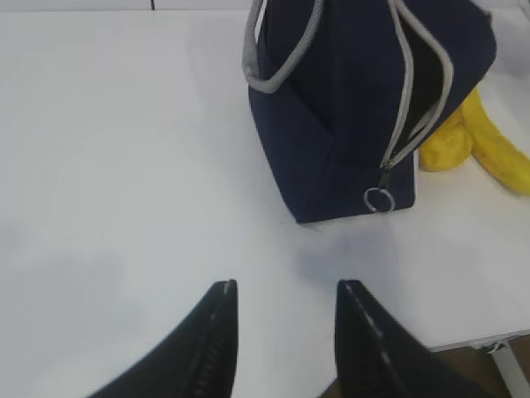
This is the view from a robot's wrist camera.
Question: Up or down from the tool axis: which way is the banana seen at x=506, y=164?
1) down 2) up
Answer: 1

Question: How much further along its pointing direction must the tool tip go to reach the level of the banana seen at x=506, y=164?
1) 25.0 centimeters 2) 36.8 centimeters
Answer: 2

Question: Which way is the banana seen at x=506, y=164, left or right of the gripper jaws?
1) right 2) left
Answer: 1

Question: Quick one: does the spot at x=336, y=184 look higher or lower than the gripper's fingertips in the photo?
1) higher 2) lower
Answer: 1

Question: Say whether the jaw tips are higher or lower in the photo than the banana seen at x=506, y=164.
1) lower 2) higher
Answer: 1

